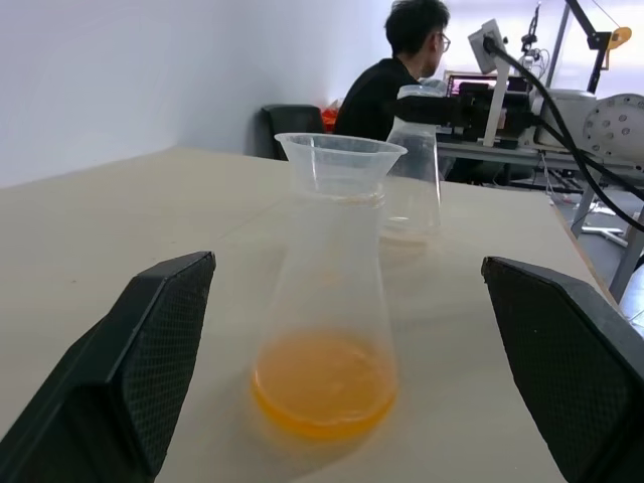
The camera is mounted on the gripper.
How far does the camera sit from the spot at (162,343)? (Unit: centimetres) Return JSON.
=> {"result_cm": 6.9}
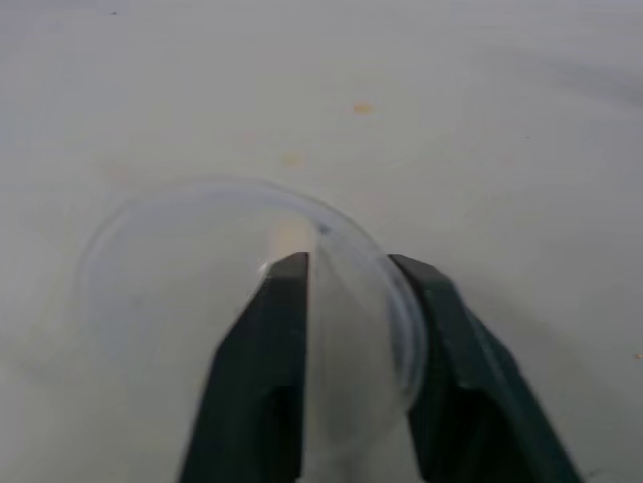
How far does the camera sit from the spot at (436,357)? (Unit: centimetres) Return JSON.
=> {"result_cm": 6.6}
